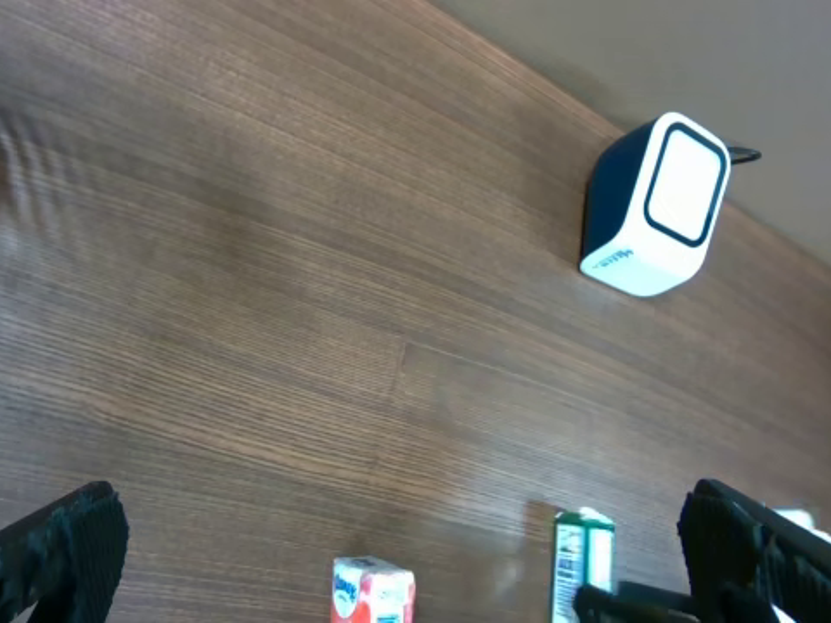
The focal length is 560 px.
How far in front of the end effector tip, along its axis, is the scanner seen at 651,206? In centimetres, please. Answer in a sentence. -> The scanner seen at 651,206 lies ahead of the gripper tips, along the gripper axis, by 34.1 cm.
Which way should I jog the tool to line it up with the scanner seen at 651,206, left or right? Answer in a sentence. -> The lateral correction needed for the scanner seen at 651,206 is to the right.
